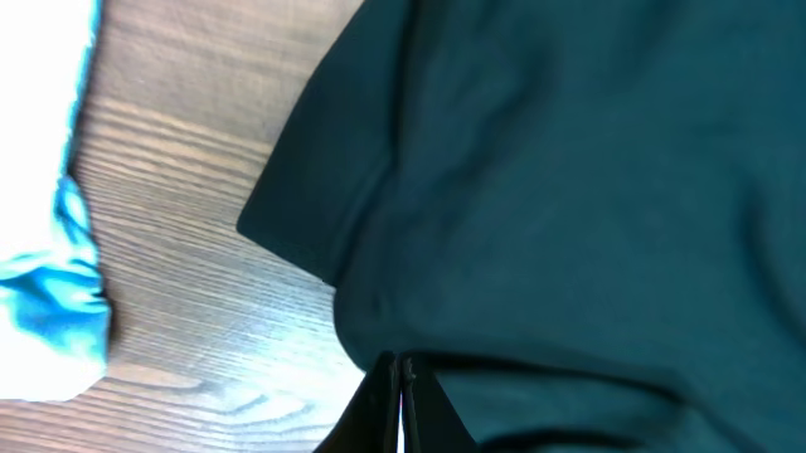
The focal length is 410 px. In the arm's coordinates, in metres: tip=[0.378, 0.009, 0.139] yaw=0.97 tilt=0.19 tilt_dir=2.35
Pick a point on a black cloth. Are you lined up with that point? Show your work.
Black cloth: at (533, 183)
Spot straight below the gripper: (394, 219)
Gap right in the image ≈ 0.077 m
Gap up in the image ≈ 0.022 m
Image right, in the arm's axes = (cos(yaw), sin(yaw)) = (cos(0.97), sin(0.97)) = (0.565, 0.825)
Image up, in the arm's axes = (-sin(yaw), cos(yaw)) = (-0.825, 0.565)
Move = gap right · image right + gap up · image up = 0.077 · (0.565, 0.825) + 0.022 · (-0.825, 0.565) = (0.025, 0.076) m
Target = tip + move = (0.378, 0.009) + (0.025, 0.076) = (0.403, 0.085) m
Distance to move = √(0.025² + 0.076²) = 0.080 m
Lined up (within 0.02 m)? 0.080 ≥ 0.02, so no
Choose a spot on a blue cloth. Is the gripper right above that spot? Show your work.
Blue cloth: at (54, 307)
Spot straight below the gripper: (394, 219)
Gap right in the image ≈ -0.189 m
Gap up in the image ≈ -0.046 m
Image right, in the arm's axes = (cos(yaw), sin(yaw)) = (cos(0.97), sin(0.97)) = (0.565, 0.825)
Image up, in the arm's axes = (-sin(yaw), cos(yaw)) = (-0.825, 0.565)
Move = gap right · image right + gap up · image up = -0.189 · (0.565, 0.825) + (-0.046) · (-0.825, 0.565) = (-0.069, -0.182) m
Target = tip + move = (0.378, 0.009) + (-0.069, -0.182) = (0.309, -0.173) m
Distance to move = √((-0.069)² + (-0.182)²) = 0.195 m
Lined up (within 0.02 m)? 0.195 ≥ 0.02, so no
